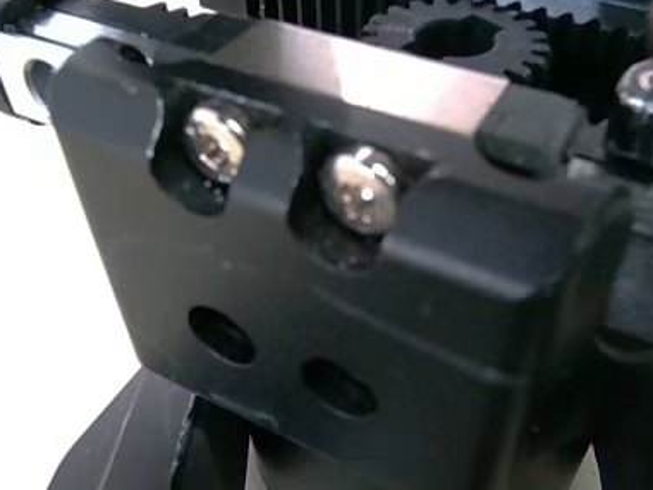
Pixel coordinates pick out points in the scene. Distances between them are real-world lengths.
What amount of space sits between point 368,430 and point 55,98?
33 millimetres

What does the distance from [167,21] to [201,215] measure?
22mm

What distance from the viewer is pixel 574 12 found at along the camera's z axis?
62 mm

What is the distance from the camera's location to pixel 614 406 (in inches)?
2.77

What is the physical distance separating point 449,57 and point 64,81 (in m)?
0.031

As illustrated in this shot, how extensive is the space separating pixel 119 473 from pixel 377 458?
0.081 feet

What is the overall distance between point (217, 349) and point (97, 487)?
0.056 feet

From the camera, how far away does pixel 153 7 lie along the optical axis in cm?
6.3

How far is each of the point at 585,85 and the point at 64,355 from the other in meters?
0.090

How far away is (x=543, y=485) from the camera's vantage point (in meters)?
0.067

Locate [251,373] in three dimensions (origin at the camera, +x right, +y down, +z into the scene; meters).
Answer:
(-0.006, 0.010, 0.054)

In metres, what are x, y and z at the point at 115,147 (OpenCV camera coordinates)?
(-0.015, -0.007, 0.048)

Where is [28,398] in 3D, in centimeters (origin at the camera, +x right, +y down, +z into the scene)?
(-4.7, 2.4, 10.7)

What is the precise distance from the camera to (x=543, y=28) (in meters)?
0.063

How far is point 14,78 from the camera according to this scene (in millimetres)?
64

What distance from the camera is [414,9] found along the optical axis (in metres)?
0.064

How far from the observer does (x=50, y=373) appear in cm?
11.0

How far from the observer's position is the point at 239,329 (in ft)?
0.182
